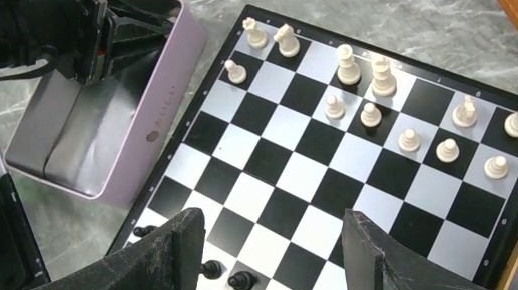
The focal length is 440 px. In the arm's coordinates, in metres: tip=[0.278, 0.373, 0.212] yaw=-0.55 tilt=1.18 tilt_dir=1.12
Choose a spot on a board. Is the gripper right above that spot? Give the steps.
Board: at (265, 163)
Where the gripper would land: (340, 264)
Offset right in the picture ≈ -0.059 m
Offset up in the picture ≈ 0.081 m
Picture right, in the arm's axes = (cos(yaw), sin(yaw)) = (cos(-0.55), sin(-0.55)) = (0.853, -0.523)
Picture up, in the arm's axes = (-sin(yaw), cos(yaw)) = (0.523, 0.853)
Move = offset right · picture right + offset up · picture up = -0.059 · (0.853, -0.523) + 0.081 · (0.523, 0.853) = (-0.008, 0.100) m
New position = tip + move = (0.278, 0.373) + (-0.008, 0.100) = (0.270, 0.473) m
Length of the move = √((-0.008)² + 0.100²) = 0.100 m
Lined up (within 0.02 m)? 0.100 ≥ 0.02, so no
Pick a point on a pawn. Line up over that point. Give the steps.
Pawn: at (235, 70)
Where the gripper would land: (340, 264)
Offset right in the picture ≈ -0.083 m
Offset up in the picture ≈ 0.162 m
Picture right, in the arm's axes = (cos(yaw), sin(yaw)) = (cos(-0.55), sin(-0.55)) = (0.853, -0.523)
Picture up, in the arm's axes = (-sin(yaw), cos(yaw)) = (0.523, 0.853)
Move = offset right · picture right + offset up · picture up = -0.083 · (0.853, -0.523) + 0.162 · (0.523, 0.853) = (0.014, 0.182) m
New position = tip + move = (0.278, 0.373) + (0.014, 0.182) = (0.292, 0.555) m
Length of the move = √(0.014² + 0.182²) = 0.183 m
Lined up before moving (within 0.02 m)? 0.183 ≥ 0.02, so no
